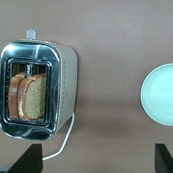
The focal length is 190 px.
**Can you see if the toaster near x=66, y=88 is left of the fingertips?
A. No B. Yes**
B

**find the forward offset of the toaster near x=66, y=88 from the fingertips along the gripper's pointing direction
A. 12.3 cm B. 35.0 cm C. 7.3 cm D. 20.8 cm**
B

